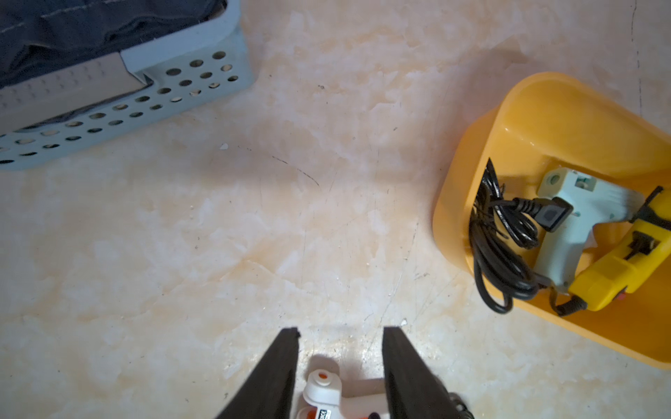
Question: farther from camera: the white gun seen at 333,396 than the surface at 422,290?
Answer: No.

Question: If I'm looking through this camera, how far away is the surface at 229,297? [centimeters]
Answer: Roughly 20.2 cm.

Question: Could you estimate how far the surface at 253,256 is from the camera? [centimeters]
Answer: Roughly 20.5 cm.

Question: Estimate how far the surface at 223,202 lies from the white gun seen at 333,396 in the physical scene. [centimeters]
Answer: Roughly 17.7 cm.

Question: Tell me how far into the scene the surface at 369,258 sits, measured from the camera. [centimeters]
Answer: Roughly 21.9 cm.

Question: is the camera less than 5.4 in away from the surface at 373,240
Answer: No.

